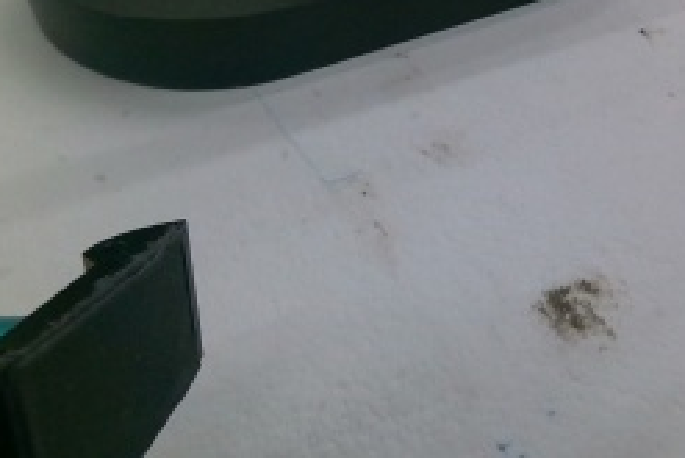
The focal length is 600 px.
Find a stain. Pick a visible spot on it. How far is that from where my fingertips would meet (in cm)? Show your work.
Where the fingertips would meet: pixel (475, 253), depth ≈ 11.4 cm
Stain: pixel (572, 303), depth ≈ 18.2 cm
Forward = object depth − fingertip depth = 18.2 − 11.4 = 6.8 cm
Right of the fingertips ≈ 3.5 cm
Down from the fingertips ≈ 2.0 cm
Straight-line distance = √(forward² + right² + down²) = √(6.8² + 3.5² + 2.0²) = 7.9 cm
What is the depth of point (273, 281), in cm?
17.8
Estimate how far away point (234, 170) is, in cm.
20.4
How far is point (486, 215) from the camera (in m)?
0.20
